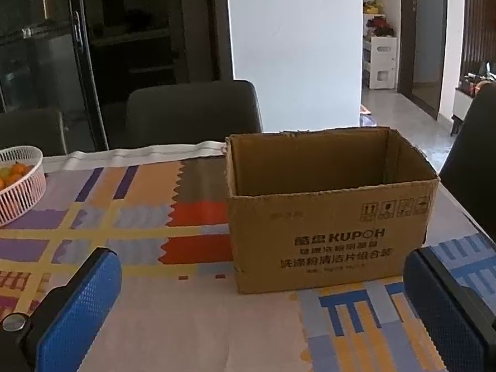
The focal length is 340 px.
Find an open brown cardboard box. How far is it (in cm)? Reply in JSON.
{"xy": [330, 213], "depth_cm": 34.2}
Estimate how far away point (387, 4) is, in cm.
346.6
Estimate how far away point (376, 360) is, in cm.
29.9
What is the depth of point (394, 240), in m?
0.368
